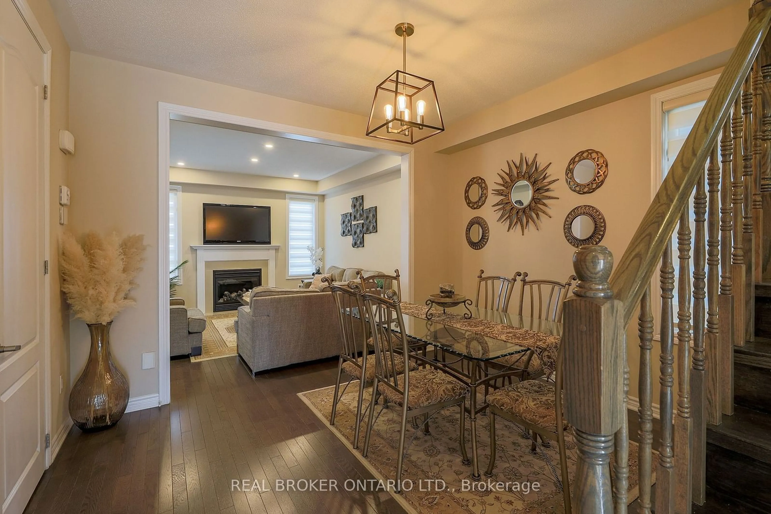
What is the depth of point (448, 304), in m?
2.592
